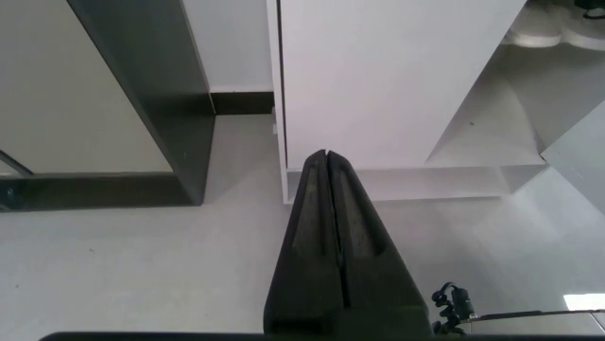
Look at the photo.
[request] Which one's further back, the cabinet at pixel [397, 85] or the floor at pixel [142, 256]?
1: the cabinet
2: the floor
[reply] 2
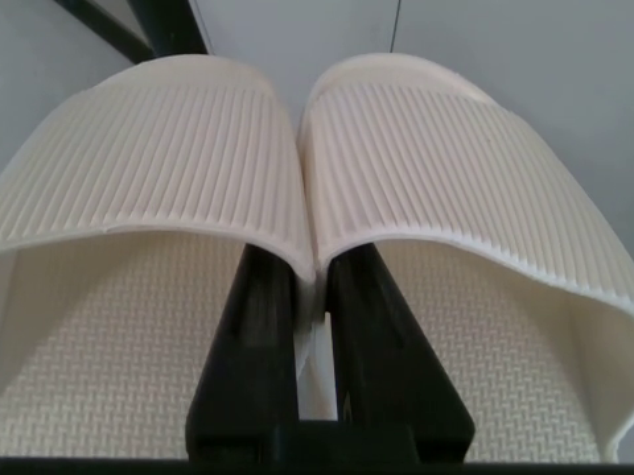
[request] Which one's further back, the surface at [95, 277] or the surface at [246, 31]?
1: the surface at [246, 31]
2: the surface at [95, 277]
[reply] 1
